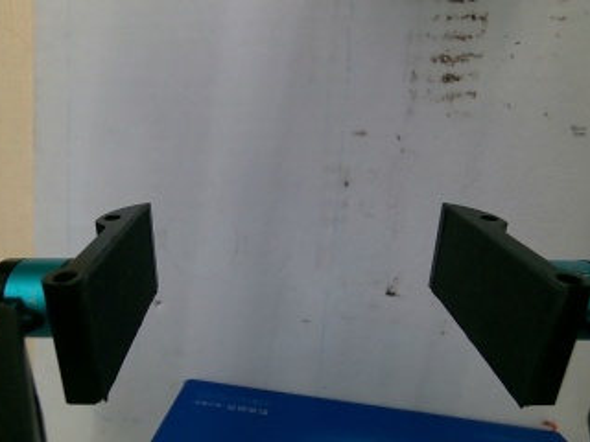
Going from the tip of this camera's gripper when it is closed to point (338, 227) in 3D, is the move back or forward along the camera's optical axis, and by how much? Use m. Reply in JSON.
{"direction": "forward", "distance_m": 0.143}

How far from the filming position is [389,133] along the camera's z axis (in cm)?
24.8

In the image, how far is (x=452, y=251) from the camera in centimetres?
10.4

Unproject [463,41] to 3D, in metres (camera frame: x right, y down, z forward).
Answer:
(0.097, -0.104, 0.239)

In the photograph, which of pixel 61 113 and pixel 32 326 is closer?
pixel 32 326

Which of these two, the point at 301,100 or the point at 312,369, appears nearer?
the point at 301,100

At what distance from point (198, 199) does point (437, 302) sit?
0.17 m

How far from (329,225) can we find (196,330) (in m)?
0.12

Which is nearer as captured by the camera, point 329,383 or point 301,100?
point 301,100

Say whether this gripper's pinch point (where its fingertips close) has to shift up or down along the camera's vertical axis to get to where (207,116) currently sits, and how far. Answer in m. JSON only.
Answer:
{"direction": "up", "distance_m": 0.073}

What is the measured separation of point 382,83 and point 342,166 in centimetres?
5.4

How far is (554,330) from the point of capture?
0.07 m

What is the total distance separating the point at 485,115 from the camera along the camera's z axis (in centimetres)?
24.5

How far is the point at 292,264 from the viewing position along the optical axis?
0.26 meters

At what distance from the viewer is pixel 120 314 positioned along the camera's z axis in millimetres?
79

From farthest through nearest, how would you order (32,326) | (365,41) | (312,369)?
(312,369) > (365,41) > (32,326)

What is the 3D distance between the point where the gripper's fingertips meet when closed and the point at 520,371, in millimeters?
59

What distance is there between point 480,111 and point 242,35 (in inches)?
5.85

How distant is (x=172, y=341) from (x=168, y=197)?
10.0cm

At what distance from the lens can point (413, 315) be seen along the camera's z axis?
26.3 cm

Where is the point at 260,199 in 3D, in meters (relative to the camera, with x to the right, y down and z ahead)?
(-0.022, -0.013, 0.255)

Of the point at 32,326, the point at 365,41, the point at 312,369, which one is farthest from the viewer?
the point at 312,369

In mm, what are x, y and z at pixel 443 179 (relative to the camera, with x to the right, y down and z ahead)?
(89, -25, 251)

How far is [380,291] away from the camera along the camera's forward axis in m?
0.26

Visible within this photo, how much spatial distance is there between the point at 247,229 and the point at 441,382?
6.35 inches

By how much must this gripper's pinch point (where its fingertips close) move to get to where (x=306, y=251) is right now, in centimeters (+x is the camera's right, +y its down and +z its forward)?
(0.8, 1.2, 14.5)

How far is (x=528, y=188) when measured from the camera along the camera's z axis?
25.0 centimetres
